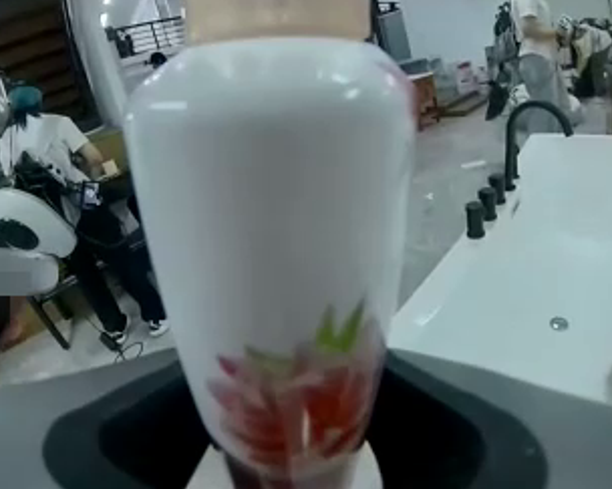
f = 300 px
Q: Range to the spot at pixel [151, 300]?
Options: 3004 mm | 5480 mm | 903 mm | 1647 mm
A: 1647 mm
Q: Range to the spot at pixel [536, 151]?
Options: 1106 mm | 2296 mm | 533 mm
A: 1106 mm
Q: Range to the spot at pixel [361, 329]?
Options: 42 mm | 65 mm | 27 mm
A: 65 mm
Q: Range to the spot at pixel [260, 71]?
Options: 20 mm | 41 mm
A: 41 mm
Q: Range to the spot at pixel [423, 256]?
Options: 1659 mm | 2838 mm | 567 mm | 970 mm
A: 1659 mm
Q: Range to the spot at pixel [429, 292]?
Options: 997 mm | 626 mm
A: 626 mm
